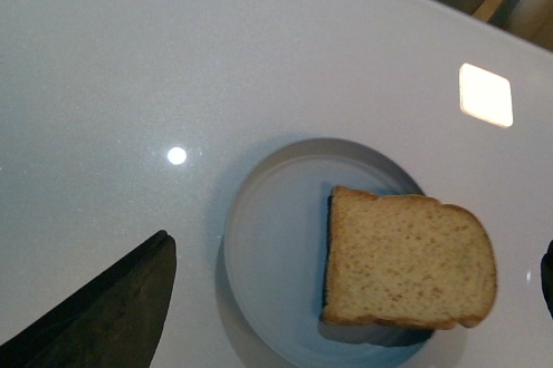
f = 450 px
<question>What's the distance from my viewpoint to the plate seen at (x=275, y=233)? Report lengths in centimeters. A rough figure will do. Format: JSON</question>
<answer>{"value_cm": 37}</answer>
<question>How far left or right of the fingertips is the plate seen at (x=275, y=233)? Report lengths in centimeters. A rough figure will do. Format: JSON Use signs: + is right.</question>
<answer>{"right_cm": -4}</answer>
